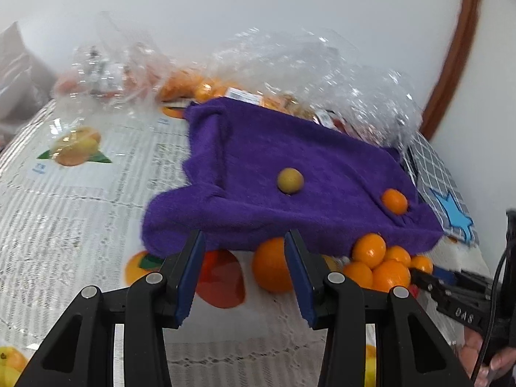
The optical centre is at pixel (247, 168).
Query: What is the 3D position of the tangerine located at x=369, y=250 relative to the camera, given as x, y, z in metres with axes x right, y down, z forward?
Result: (0.108, 0.063, 0.168)
